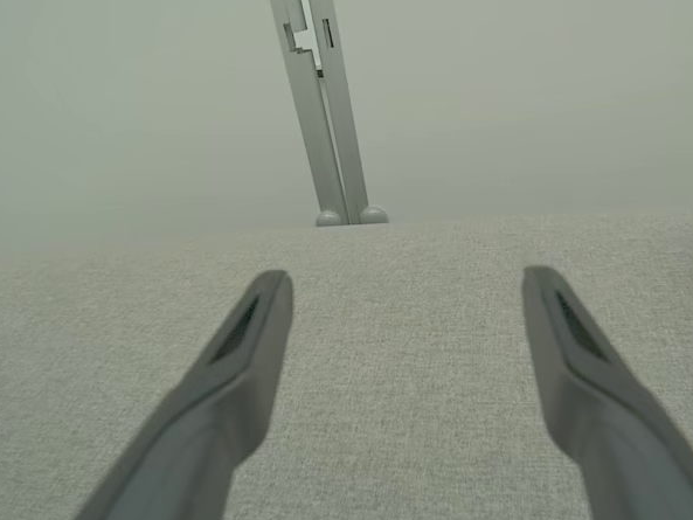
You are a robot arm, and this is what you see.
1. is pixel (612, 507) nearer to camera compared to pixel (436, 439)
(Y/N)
Y
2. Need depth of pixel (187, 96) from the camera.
31.9 inches
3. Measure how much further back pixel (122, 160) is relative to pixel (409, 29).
6.7 inches
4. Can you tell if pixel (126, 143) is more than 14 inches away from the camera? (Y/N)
Y
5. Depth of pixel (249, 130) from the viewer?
32.3 inches
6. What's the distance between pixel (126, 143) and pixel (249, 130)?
7.5 inches
